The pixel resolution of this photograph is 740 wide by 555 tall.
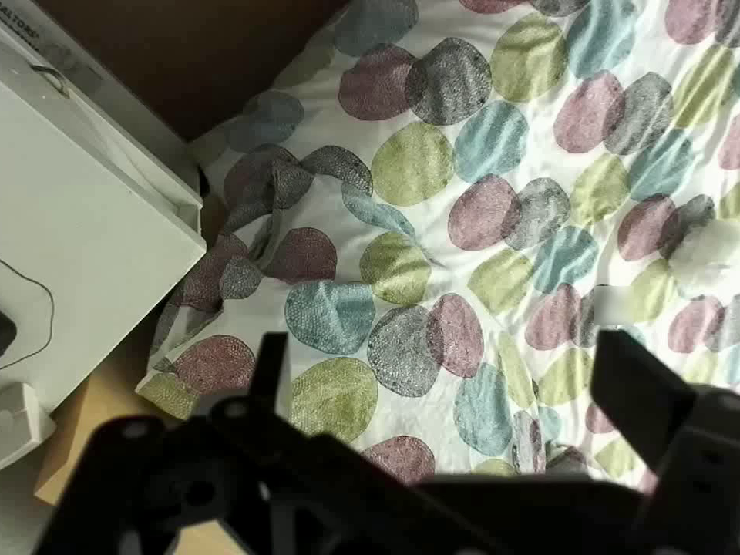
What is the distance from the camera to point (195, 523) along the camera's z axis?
114 millimetres

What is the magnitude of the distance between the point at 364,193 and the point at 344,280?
0.662 ft

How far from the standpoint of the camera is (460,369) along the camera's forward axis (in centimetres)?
107.7

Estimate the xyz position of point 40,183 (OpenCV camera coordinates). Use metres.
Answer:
(-0.325, -0.093, 0.542)

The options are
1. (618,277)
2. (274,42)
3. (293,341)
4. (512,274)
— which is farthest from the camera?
(618,277)

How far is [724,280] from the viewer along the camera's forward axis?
152.3cm

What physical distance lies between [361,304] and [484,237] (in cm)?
40.6

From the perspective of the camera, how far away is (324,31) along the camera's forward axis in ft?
3.668

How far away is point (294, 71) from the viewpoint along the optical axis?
44.22 inches

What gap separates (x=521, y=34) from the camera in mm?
1070

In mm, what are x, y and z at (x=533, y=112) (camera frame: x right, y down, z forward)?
(319, -324, 1135)

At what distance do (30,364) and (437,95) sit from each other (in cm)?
80.4

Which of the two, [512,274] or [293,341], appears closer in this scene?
[293,341]

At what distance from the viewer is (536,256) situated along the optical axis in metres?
1.320

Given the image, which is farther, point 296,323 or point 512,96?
point 512,96

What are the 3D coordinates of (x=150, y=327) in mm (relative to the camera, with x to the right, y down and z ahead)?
(-335, 76, 845)

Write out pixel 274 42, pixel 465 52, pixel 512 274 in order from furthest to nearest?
pixel 512 274
pixel 274 42
pixel 465 52

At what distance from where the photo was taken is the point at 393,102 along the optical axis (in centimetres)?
105.2

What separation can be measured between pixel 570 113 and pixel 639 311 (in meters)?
0.586

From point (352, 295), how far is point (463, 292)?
323 mm

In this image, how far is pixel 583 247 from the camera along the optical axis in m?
1.339

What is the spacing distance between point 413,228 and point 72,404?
68.8cm

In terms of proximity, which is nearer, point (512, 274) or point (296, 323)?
point (296, 323)
